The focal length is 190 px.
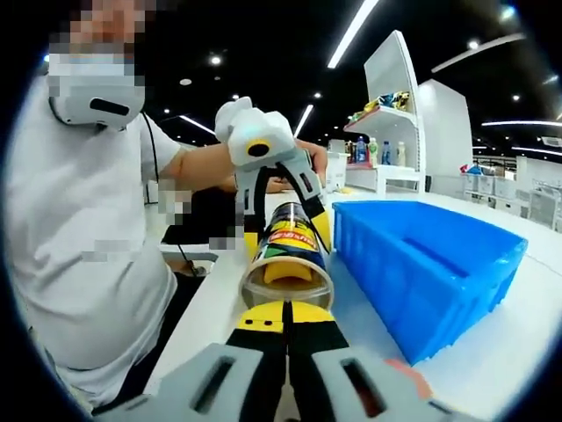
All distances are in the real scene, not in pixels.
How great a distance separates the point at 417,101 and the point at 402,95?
0.370 ft

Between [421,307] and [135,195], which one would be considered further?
[135,195]

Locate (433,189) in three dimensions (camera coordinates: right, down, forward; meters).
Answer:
(1.959, -0.302, 1.966)

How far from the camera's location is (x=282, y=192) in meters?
1.029

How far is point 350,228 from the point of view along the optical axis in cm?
20.0

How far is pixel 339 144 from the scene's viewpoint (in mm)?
6065

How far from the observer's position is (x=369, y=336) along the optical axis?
11.1 cm

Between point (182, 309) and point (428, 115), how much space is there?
327.9 centimetres

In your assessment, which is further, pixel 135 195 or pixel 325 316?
pixel 135 195

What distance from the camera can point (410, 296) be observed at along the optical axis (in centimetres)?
8.9

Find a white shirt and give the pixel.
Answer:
[88, 229]

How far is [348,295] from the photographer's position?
168mm

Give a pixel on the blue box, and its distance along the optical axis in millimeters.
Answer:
(421, 259), 84 millimeters

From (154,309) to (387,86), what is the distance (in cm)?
179.3

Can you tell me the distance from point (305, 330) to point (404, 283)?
0.074 m

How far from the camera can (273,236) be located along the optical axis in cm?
15.7

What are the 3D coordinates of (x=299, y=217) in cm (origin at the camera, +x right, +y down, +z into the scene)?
(1.1, 0.7, 21.3)

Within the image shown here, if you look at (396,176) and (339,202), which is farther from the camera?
(396,176)

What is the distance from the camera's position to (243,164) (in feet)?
0.722
